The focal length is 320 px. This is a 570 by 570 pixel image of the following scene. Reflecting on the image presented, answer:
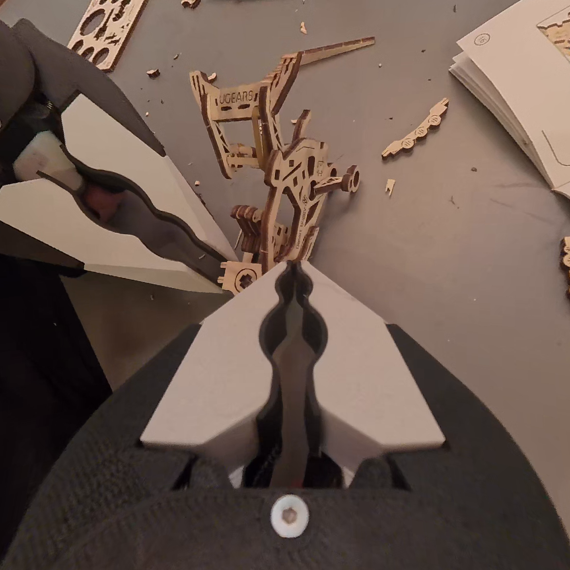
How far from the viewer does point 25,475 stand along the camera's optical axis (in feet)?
0.657

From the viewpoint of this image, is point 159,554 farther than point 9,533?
No

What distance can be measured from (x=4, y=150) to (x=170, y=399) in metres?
0.143

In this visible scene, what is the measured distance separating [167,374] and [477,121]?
0.179 m

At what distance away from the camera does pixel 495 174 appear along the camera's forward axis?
0.481 ft

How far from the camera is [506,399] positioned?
118 millimetres

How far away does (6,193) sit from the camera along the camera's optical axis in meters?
0.138

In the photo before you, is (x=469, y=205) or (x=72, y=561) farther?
(x=469, y=205)

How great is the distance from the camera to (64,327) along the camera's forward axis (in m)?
0.233

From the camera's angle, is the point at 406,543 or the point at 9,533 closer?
the point at 406,543

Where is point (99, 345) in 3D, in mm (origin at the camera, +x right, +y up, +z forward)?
(-117, -38, 206)

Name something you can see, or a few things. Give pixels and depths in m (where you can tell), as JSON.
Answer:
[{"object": "punched-out sheet", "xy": [123, 3], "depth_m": 0.335}, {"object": "plate", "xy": [242, 278]}]

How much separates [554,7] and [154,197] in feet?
0.653

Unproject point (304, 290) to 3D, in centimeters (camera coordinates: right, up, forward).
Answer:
(0.7, -0.2, 12.3)

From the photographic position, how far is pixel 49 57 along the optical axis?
0.142 meters

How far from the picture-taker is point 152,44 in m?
0.294

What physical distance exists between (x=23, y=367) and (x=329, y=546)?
269mm

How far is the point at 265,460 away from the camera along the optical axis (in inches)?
5.67
